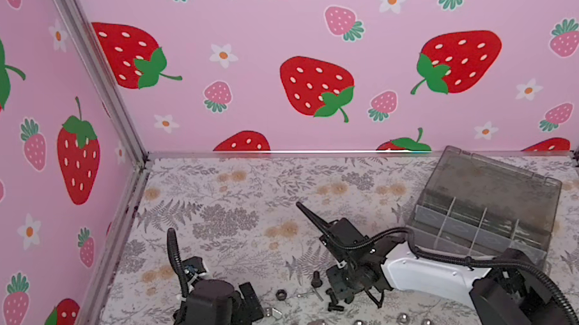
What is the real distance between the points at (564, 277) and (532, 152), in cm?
40.4
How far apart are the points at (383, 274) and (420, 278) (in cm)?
7.6
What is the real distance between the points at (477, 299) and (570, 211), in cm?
70.3
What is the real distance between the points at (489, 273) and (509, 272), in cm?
3.7
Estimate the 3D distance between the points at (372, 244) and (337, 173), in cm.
45.0
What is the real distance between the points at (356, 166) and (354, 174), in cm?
3.3
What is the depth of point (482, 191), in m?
1.16
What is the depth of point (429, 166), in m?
1.22
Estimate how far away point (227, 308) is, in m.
0.67
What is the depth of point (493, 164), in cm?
122.1
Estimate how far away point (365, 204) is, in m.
1.14
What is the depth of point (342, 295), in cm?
88.8
